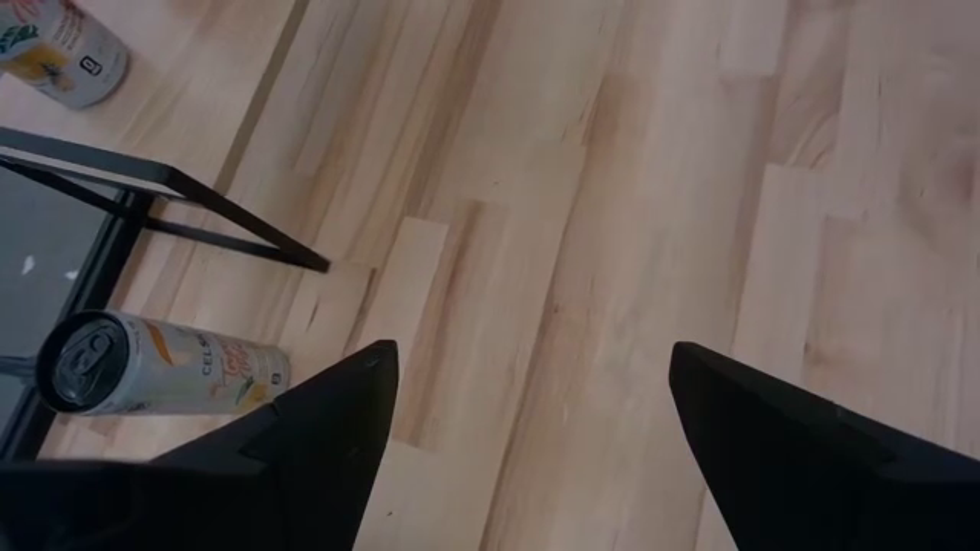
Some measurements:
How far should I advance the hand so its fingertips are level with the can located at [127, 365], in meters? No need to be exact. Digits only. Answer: 0.13
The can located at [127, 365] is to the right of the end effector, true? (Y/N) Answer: N.
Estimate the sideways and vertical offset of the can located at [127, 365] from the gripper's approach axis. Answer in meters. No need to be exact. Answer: left 0.20, then down 0.07
